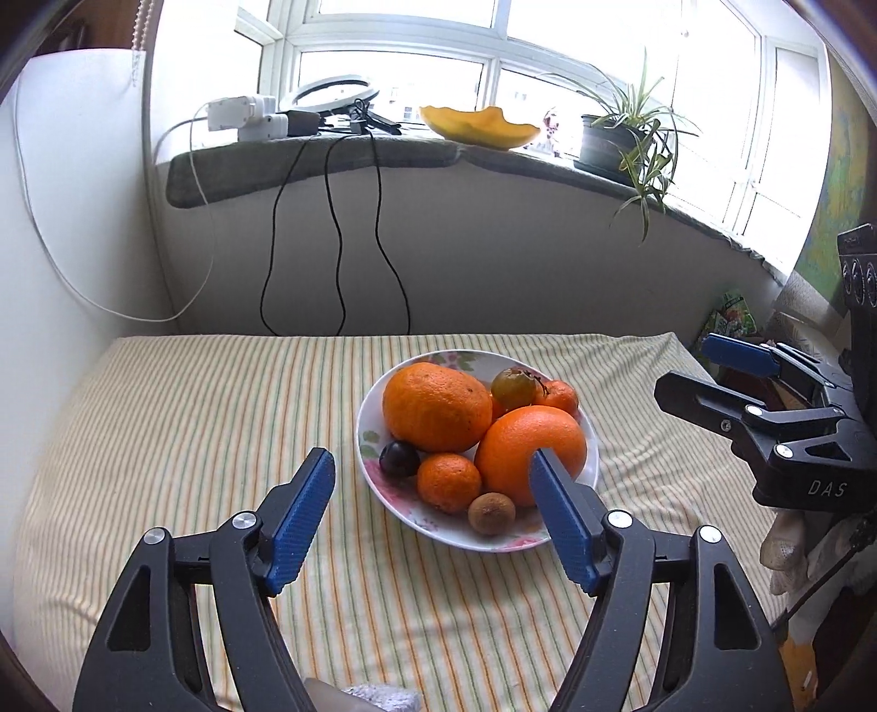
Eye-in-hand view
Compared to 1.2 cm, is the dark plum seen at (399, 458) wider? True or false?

True

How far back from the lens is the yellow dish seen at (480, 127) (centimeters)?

36.9

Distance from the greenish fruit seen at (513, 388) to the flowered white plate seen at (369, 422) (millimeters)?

107

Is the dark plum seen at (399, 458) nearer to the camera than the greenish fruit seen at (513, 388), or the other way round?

dark plum

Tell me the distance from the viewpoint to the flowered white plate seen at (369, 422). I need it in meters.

0.230

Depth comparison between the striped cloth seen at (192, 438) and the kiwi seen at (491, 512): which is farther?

striped cloth

